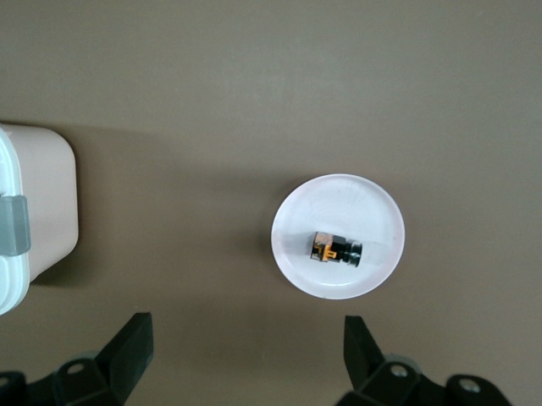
Could you tell me the width of the orange switch seen at [334, 249] (meters)? Round it. Format: JSON
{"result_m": 0.03}
Taking depth into account, what's the distance between the large white box seen at [34, 204] and the small pink-white plate seen at [339, 204] (meters)? Round it. Format: JSON
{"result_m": 0.38}
Could you figure out which of the small pink-white plate seen at [339, 204] and the large white box seen at [34, 204] is farther away? Format: JSON
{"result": "small pink-white plate"}
The orange switch seen at [334, 249] — real length (meters)? Round it. Format: JSON
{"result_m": 0.07}
distance from camera to the orange switch seen at [334, 249] (meters)? Round it. Format: JSON
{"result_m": 0.44}
